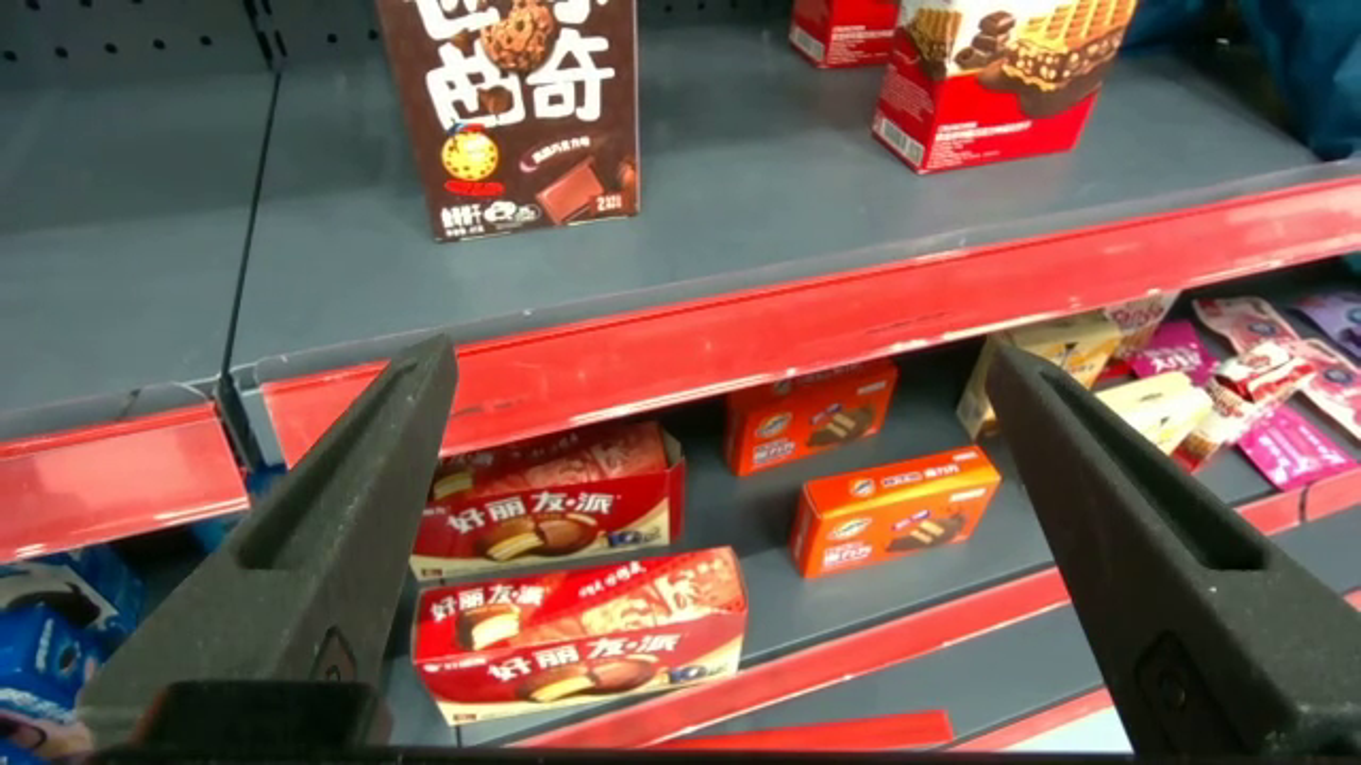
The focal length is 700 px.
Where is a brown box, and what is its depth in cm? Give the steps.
Location: (513, 66)
Edges: (407, 120), (635, 115)
Size in the image = √((635 − 407)² + (120 − 115)²) = 228 px
True size ≈ 8.9 cm
Distance from the camera = focal length × true size ÷ size in the image = 700 × 8.9 ÷ 228 = 27.3 cm
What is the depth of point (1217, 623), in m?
0.071
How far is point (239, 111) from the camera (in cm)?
39.3
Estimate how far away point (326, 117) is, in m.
0.388
